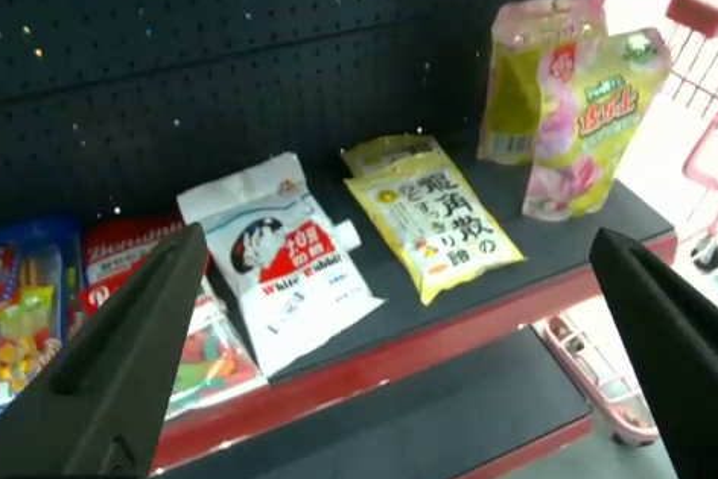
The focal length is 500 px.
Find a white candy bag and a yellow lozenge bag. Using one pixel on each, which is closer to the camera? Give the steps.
White candy bag: pixel (289, 271), depth ≈ 49.7 cm
Yellow lozenge bag: pixel (444, 236), depth ≈ 54.7 cm
Compare the depths: 49.7 < 54.7
Answer: white candy bag
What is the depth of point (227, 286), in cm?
50.6
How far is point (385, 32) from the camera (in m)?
0.578
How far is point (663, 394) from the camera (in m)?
0.099
